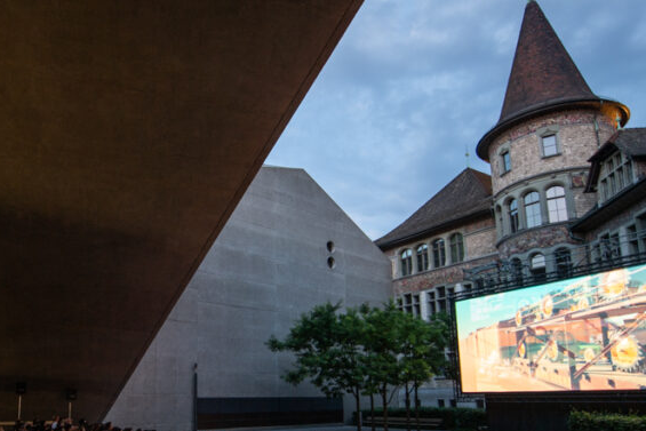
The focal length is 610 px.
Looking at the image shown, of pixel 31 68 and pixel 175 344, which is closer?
pixel 31 68

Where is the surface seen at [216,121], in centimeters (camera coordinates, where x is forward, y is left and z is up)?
(752, 132, 115)

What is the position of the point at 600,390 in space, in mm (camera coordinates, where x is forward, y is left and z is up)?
(17232, -7188, -4657)

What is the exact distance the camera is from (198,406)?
74.4ft

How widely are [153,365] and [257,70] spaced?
16793mm

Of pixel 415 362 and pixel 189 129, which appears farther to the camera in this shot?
pixel 415 362

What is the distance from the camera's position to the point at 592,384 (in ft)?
57.1

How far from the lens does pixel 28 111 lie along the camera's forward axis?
682 cm

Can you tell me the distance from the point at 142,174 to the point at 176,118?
118 cm

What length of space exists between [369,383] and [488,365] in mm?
5292

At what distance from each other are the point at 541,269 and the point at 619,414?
12.5 m

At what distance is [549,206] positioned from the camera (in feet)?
96.0

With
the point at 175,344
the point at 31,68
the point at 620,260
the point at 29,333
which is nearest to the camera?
the point at 31,68

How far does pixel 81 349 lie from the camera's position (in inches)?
487

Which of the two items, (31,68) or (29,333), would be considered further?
(29,333)

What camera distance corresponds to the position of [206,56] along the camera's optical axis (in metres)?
6.54

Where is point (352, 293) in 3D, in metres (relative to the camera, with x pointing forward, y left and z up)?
(31.41, -1.38, -3.96)

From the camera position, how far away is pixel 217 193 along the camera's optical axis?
875cm

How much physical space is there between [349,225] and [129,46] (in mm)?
26022

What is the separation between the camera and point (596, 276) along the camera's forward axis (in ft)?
58.6

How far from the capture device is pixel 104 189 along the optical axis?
323 inches

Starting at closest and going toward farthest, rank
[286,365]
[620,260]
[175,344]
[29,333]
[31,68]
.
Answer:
[31,68] → [29,333] → [620,260] → [175,344] → [286,365]

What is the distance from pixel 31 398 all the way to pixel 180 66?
11.5 meters
